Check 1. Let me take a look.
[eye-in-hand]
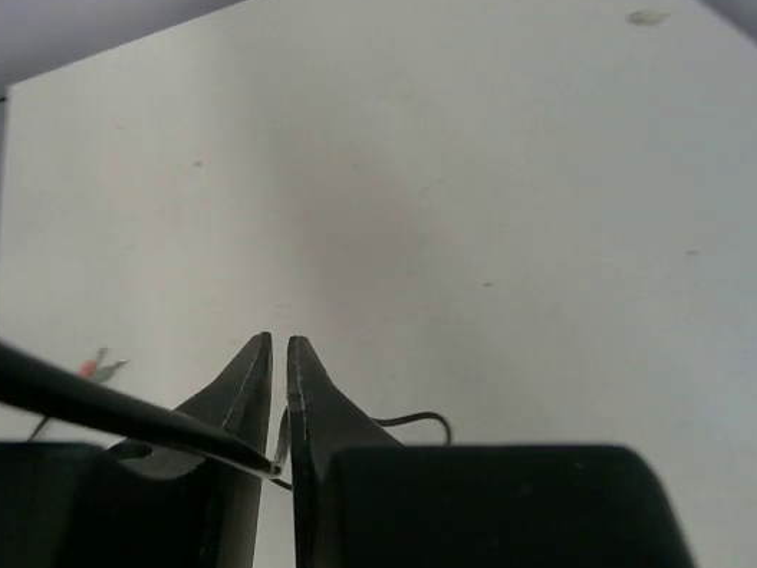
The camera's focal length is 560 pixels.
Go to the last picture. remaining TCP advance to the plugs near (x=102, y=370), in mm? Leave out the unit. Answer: 146
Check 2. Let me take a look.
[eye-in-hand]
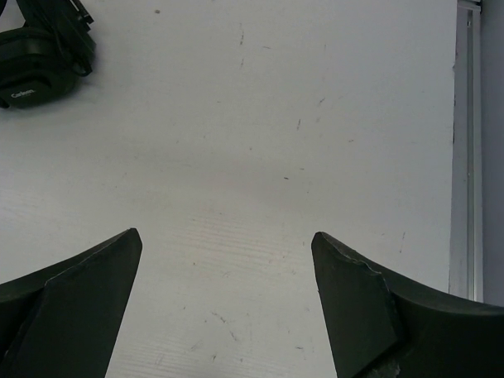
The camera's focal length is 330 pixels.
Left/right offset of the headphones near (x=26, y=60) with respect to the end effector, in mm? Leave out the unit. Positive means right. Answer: -195
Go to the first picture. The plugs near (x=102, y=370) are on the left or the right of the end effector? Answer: left
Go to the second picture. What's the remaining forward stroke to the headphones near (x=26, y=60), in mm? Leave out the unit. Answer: 211
